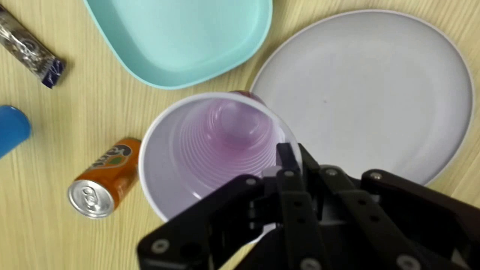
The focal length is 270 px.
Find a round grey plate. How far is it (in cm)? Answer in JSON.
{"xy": [364, 94], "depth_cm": 32.9}
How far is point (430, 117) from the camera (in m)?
0.331
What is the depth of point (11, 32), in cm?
32.5
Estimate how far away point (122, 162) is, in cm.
33.6
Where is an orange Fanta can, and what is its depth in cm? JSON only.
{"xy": [108, 176], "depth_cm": 31.1}
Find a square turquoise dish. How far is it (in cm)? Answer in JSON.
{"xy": [180, 41], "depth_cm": 33.1}
